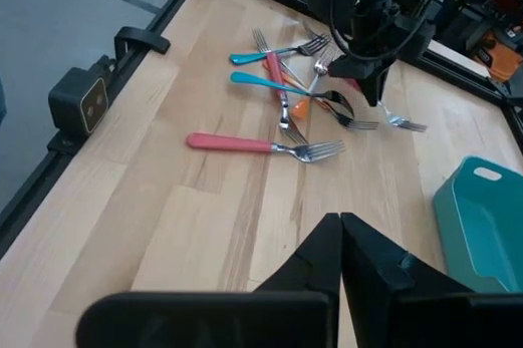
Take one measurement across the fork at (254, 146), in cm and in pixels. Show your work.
Actual size ~ 20.3 cm
Edges: (187, 143), (341, 152)
Size in the image = sqrt((341 - 187)**2 + (152 - 143)**2) = 154 px
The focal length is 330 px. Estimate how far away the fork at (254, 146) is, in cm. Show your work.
Distance = focal length * actual size / size in the image = 330 * 20.3 / 154 = 43.5 cm
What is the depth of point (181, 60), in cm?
43.2
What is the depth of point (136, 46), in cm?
41.2
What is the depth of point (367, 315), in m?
0.074
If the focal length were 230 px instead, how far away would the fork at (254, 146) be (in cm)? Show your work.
Distance = focal length * actual size / size in the image = 230 * 20.3 / 154 = 30.3 cm
